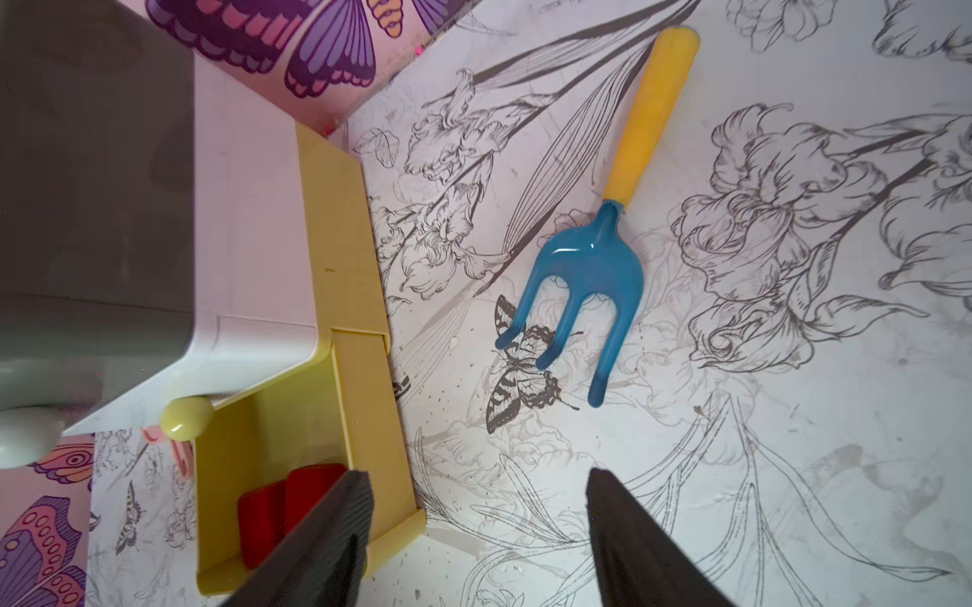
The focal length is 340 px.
Question: Turn the image upside down: which of the yellow knob located at (187, 414) or the yellow handle located at (676, 43) would now appear higher?
(A) the yellow knob
(B) the yellow handle
Answer: A

Question: Which side of the photo is the yellow knob located at (187, 414) not on, left or right?
(A) left
(B) right
Answer: B

Question: To check whether a tray fits between them, you run a ruler from the yellow handle located at (676, 43) toward the yellow knob located at (187, 414). Which way in the picture does it point, right or left?
(A) left
(B) right
Answer: A

